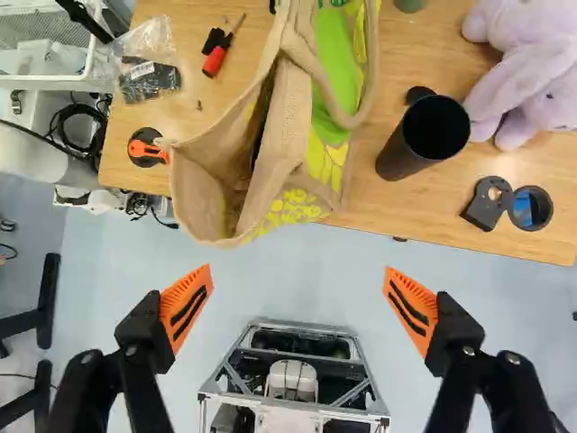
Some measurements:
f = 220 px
Point to a handle, then give the depth in m.
=> [350, 120], 0.338 metres
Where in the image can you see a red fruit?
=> I don't see the red fruit anywhere in the frame.
